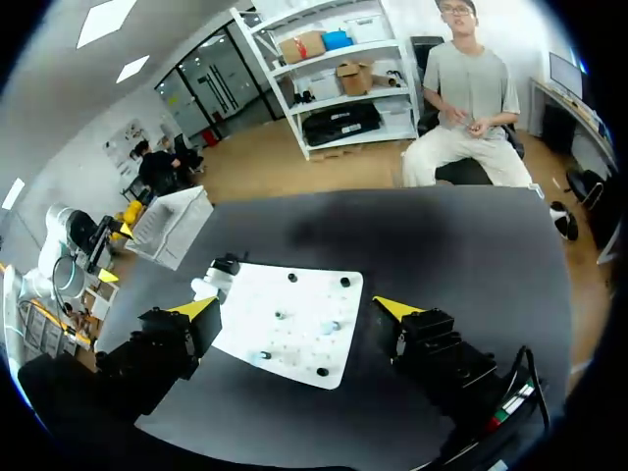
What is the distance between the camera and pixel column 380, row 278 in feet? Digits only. 0.9
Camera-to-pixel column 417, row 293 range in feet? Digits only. 0.7
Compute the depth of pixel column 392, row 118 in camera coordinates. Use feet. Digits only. 5.0
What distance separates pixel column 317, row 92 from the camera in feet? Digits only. 4.8
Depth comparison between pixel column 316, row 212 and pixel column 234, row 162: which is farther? pixel column 234, row 162
